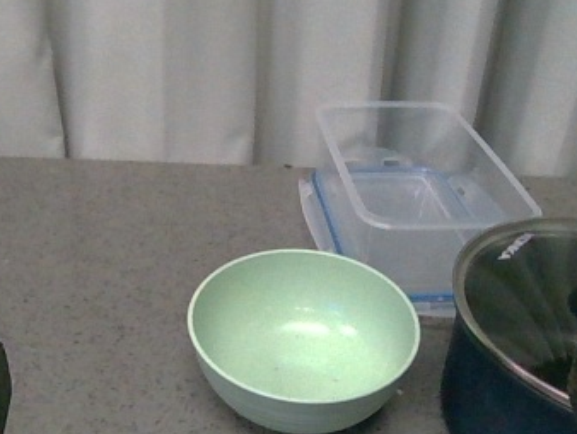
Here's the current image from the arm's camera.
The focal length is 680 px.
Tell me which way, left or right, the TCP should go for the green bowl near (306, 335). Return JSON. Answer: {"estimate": "right"}
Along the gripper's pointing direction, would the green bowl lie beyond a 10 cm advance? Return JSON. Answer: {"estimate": true}
